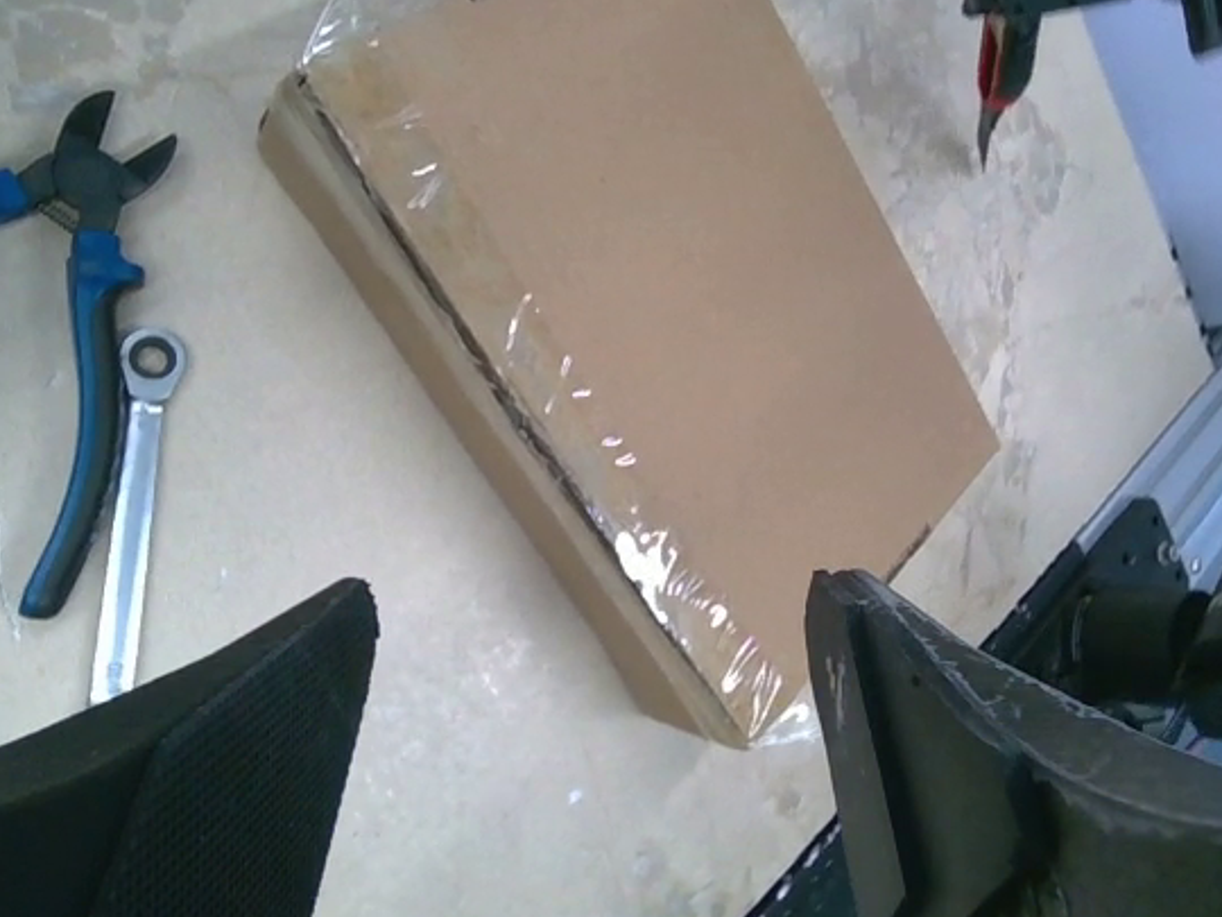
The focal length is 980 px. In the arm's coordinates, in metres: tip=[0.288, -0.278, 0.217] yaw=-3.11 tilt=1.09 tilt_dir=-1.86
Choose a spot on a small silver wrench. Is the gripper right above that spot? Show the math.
Small silver wrench: at (152, 347)
Where the gripper would land: (302, 580)
Offset right in the picture ~ -0.050 m
Offset up in the picture ~ 0.071 m
Picture right, in the arm's axes = (cos(yaw), sin(yaw)) = (cos(-3.11), sin(-3.11)) = (-1.000, -0.032)
Picture up, in the arm's axes = (-sin(yaw), cos(yaw)) = (0.032, -1.000)
Move = offset right * picture right + offset up * picture up = -0.050 * (-1.000, -0.032) + 0.071 * (0.032, -1.000) = (0.052, -0.069) m
New position = tip + move = (0.288, -0.278) + (0.052, -0.069) = (0.340, -0.347) m
Distance to move = sqrt(0.052**2 + (-0.069)**2) = 0.086 m
Lined up (within 0.02 m)? 0.086 >= 0.02, so no
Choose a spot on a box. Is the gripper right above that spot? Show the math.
Box: at (560, 155)
Where the gripper would land: (302, 580)
Offset right in the picture ~ 0.057 m
Offset up in the picture ~ 0.135 m
Picture right, in the arm's axes = (cos(yaw), sin(yaw)) = (cos(-3.11), sin(-3.11)) = (-1.000, -0.032)
Picture up, in the arm's axes = (-sin(yaw), cos(yaw)) = (0.032, -1.000)
Move = offset right * picture right + offset up * picture up = 0.057 * (-1.000, -0.032) + 0.135 * (0.032, -1.000) = (-0.053, -0.137) m
New position = tip + move = (0.288, -0.278) + (-0.053, -0.137) = (0.235, -0.415) m
Distance to move = sqrt((-0.053)**2 + (-0.137)**2) = 0.147 m
Lined up (within 0.02 m)? 0.147 >= 0.02, so no
